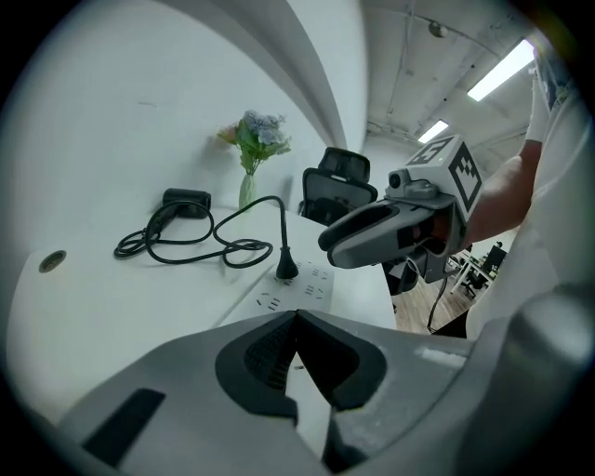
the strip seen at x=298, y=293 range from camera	16.4 centimeters
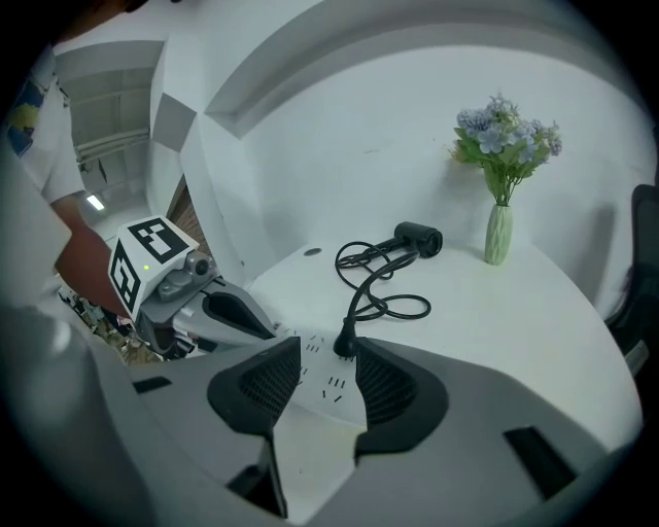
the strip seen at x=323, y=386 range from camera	12.4 centimeters
